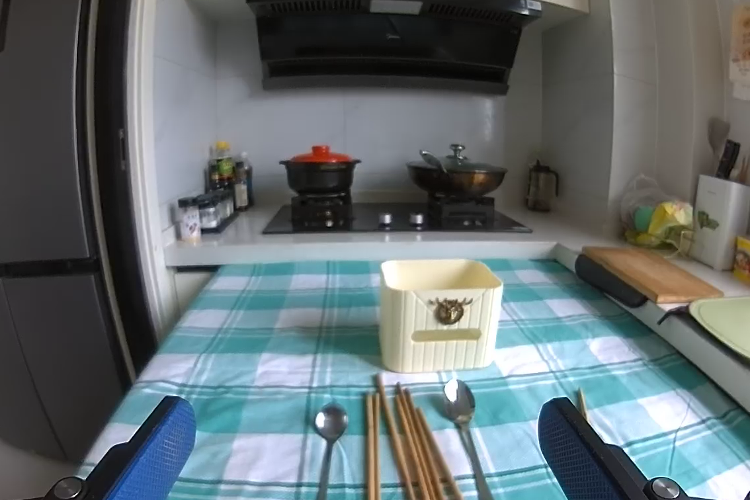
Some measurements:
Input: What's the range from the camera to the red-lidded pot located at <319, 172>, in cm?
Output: 114.9 centimeters.
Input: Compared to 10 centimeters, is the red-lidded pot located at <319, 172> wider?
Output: Yes.
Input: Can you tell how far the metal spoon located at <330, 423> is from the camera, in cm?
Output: 44.2 centimeters.
